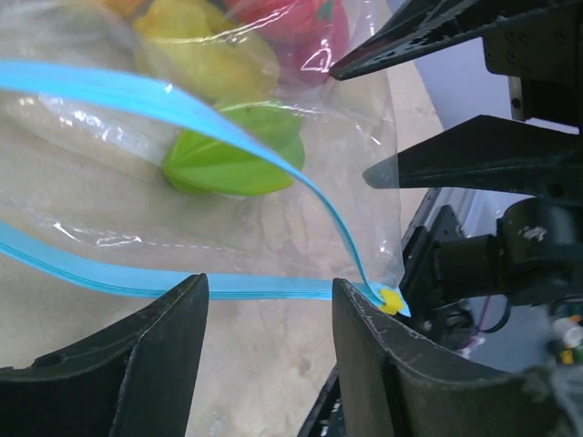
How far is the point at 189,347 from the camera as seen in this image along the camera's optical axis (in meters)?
0.122

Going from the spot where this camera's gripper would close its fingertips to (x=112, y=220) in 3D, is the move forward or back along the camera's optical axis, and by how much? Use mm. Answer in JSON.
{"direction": "forward", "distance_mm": 48}

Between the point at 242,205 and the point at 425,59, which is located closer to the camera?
the point at 242,205

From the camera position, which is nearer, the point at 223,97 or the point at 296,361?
the point at 223,97

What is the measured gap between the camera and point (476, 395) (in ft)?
0.139

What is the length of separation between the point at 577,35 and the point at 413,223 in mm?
300

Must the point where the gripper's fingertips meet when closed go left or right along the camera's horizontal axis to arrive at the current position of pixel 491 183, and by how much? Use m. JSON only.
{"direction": "right", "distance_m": 0.095}

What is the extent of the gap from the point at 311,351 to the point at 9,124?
0.223 m

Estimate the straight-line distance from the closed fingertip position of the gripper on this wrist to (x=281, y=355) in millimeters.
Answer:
126

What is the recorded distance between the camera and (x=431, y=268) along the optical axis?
0.410 metres

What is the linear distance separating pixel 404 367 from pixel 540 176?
0.129m

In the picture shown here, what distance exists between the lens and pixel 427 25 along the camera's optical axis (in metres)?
0.147

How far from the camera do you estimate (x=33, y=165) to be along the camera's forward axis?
17.6 cm

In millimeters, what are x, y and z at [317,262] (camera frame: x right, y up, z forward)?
(20, -34, 305)

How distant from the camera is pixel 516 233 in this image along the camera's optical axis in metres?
0.350

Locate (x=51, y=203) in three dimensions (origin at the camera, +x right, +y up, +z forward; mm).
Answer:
(-110, 7, 177)

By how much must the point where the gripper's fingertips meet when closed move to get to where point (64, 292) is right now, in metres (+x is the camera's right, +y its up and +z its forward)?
(-0.093, -0.008, 0.025)

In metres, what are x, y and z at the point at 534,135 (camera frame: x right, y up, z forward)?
(0.106, 0.036, 0.171)

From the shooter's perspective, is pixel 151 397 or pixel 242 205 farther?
pixel 242 205

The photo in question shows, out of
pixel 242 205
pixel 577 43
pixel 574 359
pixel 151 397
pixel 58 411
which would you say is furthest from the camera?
pixel 574 359

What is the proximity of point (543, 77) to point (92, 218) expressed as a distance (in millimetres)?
217

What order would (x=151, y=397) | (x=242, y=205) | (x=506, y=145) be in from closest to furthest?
(x=151, y=397), (x=506, y=145), (x=242, y=205)

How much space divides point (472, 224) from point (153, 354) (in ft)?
1.808

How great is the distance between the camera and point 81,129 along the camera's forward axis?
19.5 cm

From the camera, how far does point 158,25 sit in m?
0.197

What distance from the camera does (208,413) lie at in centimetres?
21.0

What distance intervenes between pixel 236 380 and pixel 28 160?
15.7cm
